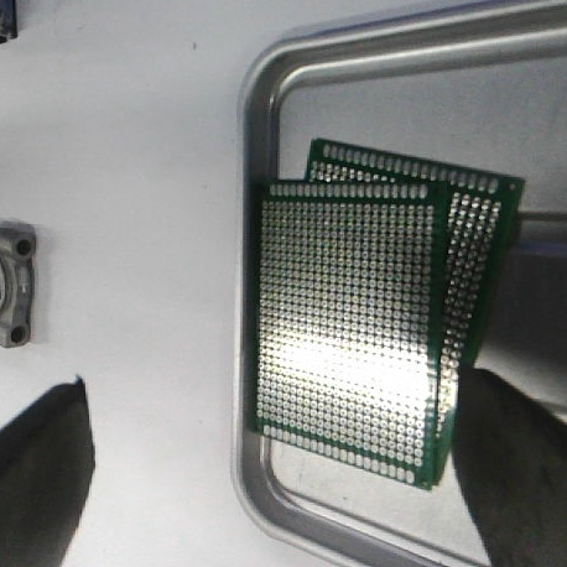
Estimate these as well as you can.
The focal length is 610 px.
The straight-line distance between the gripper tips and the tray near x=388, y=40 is 10 cm.
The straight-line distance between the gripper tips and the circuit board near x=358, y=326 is 6 cm.
